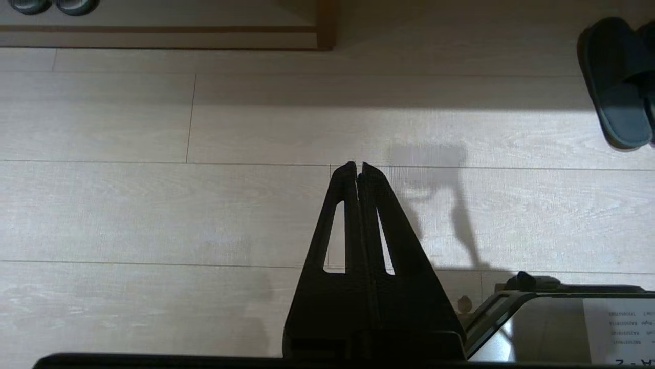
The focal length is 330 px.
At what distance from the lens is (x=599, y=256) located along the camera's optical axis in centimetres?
61.8

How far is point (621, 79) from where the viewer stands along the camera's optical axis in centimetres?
63.0

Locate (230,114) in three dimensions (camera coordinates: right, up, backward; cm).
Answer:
(-20.0, 15.1, -68.6)

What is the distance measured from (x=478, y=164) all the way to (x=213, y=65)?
58.4cm

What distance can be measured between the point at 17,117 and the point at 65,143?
122 mm

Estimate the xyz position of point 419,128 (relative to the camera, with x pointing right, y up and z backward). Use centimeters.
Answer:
(18.6, 12.0, -67.2)

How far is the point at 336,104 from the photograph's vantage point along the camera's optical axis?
2.247 ft

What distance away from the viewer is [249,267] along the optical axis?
0.629 m

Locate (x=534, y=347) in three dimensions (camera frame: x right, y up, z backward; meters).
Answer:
(0.231, -0.178, -0.367)

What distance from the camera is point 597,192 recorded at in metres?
0.639

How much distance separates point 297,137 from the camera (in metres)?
0.674

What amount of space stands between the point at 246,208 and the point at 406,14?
0.533 meters

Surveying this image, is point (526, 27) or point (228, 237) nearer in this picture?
point (228, 237)

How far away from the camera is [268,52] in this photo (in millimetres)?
710

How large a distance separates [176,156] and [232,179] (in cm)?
12.7

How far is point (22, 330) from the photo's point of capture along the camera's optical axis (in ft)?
2.015

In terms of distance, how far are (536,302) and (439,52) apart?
0.527 meters

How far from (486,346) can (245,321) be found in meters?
0.414

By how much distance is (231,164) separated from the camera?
667 millimetres

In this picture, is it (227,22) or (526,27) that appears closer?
(227,22)
